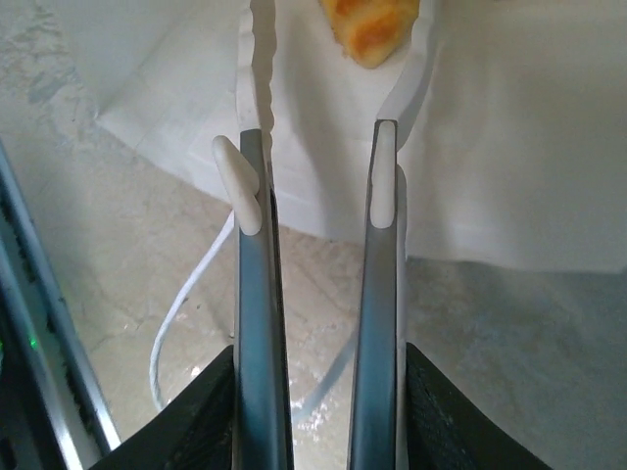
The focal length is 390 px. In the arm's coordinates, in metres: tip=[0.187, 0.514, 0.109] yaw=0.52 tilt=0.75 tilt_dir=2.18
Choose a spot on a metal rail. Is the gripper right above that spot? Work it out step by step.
Metal rail: pixel (39, 372)
Where the gripper would land: (337, 350)
Error right in the image ≈ -0.159 m
Error up in the image ≈ -0.012 m
Image right, in the arm's axes = (cos(yaw), sin(yaw)) = (cos(0.52), sin(0.52)) = (0.868, 0.497)
Image up, in the arm's axes = (-sin(yaw), cos(yaw)) = (-0.497, 0.868)
Move = error right * image right + error up * image up = -0.159 * (0.868, 0.497) + (-0.012) * (-0.497, 0.868) = (-0.132, -0.089) m
Goal = tip + move = (0.187, 0.514) + (-0.132, -0.089) = (0.055, 0.425) m
Length of the move = sqrt((-0.132)^2 + (-0.089)^2) = 0.159 m
Lined up (within 0.02 m)? 0.159 >= 0.02, so no
